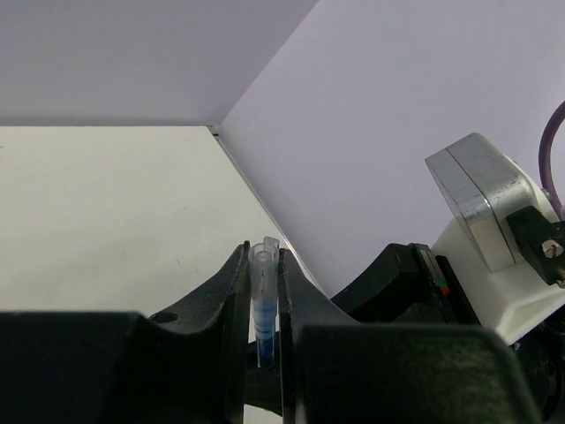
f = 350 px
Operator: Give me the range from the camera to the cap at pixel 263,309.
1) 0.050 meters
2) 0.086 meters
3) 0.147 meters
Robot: 3
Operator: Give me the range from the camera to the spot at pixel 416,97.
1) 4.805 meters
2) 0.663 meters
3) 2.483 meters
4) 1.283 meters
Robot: 2
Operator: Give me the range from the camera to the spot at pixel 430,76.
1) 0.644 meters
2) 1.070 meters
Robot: 1
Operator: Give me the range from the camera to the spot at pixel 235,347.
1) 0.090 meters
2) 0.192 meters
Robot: 1
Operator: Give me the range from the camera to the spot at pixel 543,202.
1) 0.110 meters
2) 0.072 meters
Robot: 1
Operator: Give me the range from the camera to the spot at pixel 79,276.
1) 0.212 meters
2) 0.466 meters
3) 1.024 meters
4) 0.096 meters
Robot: 2
